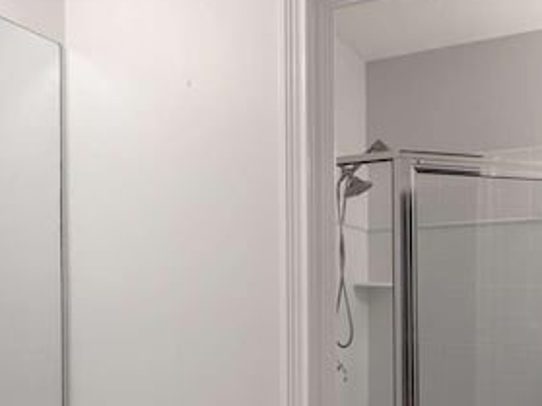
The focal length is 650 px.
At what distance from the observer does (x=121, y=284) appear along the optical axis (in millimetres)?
1575

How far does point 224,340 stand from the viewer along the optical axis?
144 centimetres

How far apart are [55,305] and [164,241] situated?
1.15 ft

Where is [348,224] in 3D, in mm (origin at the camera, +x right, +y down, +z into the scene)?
(329, 104, 2875)

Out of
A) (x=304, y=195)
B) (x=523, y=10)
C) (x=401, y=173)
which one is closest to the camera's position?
(x=304, y=195)

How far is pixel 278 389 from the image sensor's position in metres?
1.37

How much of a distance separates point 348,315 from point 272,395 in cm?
144

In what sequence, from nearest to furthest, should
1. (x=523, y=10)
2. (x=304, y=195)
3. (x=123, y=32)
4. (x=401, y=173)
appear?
(x=304, y=195) < (x=123, y=32) < (x=401, y=173) < (x=523, y=10)

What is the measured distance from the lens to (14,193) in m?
1.56

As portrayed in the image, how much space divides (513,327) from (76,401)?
1904 millimetres

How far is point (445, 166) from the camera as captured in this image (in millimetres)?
2724

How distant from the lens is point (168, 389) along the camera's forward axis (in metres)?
1.48

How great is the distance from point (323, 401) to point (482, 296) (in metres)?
1.61

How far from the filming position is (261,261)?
4.69 ft

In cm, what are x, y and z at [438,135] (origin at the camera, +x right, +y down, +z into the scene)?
(84, -33, 350)

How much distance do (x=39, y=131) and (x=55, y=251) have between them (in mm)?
304

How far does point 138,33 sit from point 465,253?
1.72 metres

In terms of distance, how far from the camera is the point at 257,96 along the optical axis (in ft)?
4.85

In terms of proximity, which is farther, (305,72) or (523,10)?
(523,10)

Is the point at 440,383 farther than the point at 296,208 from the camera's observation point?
Yes

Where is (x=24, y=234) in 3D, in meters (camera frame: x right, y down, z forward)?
(-0.61, 0.08, 1.56)

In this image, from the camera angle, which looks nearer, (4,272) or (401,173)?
(4,272)

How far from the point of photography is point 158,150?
157cm
